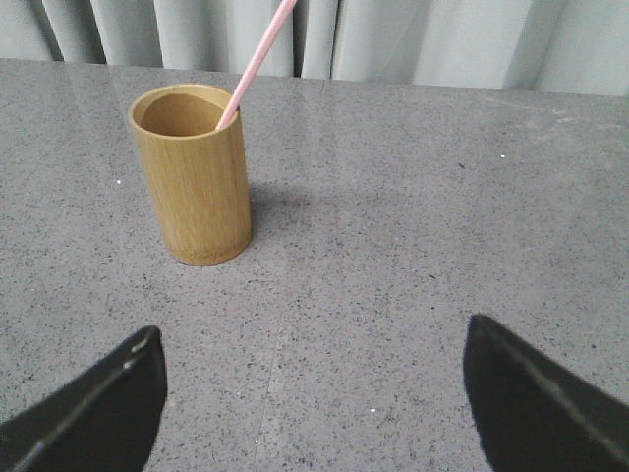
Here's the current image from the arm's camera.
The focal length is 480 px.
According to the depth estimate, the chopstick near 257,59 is 0.332 meters from the camera.
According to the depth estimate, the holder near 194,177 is 0.350 meters from the camera.
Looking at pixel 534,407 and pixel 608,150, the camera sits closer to pixel 534,407.
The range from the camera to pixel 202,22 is 0.670 meters.
